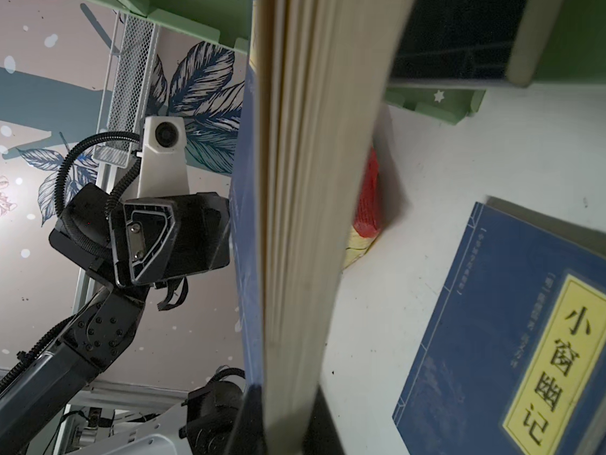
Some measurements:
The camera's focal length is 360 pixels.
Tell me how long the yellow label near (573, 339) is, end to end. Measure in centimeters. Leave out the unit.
9.1
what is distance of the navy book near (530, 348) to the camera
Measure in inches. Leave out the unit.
8.0
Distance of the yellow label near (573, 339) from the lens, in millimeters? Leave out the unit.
181
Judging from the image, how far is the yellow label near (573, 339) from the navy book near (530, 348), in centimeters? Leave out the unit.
2.7
